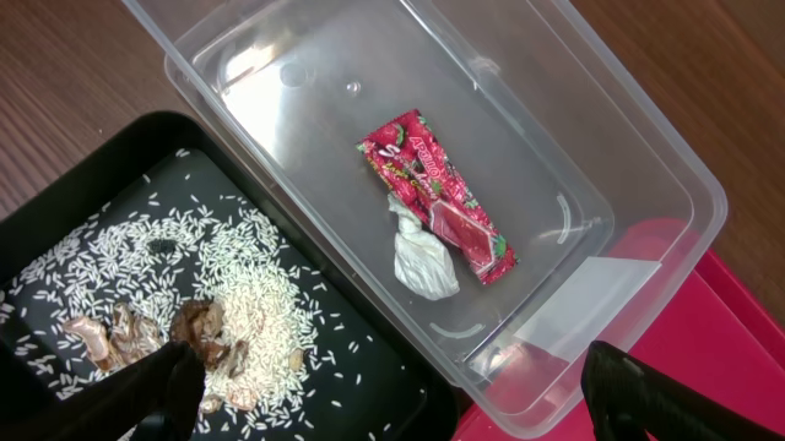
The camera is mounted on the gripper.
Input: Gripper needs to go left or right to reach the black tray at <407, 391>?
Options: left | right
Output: right
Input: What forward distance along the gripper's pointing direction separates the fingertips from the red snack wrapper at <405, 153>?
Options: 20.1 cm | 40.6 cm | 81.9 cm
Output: 20.1 cm
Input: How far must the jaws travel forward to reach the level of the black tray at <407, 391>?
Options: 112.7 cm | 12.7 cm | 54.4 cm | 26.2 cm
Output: 12.7 cm
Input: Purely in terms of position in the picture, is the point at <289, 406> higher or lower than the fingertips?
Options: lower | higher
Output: lower
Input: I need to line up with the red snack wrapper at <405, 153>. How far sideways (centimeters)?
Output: 0.8 cm right
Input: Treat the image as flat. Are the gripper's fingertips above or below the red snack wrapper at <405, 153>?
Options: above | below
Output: below
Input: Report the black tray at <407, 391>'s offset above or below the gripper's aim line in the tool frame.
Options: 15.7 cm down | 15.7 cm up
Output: 15.7 cm down
